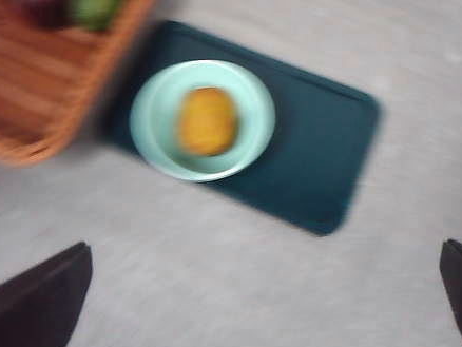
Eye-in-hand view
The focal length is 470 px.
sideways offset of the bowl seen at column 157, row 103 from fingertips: left: 10.5cm
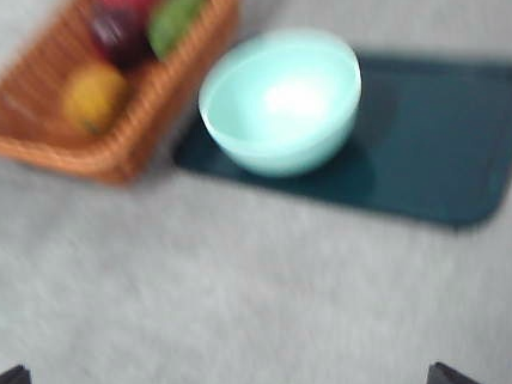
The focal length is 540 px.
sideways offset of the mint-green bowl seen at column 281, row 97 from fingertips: right: 4.4cm
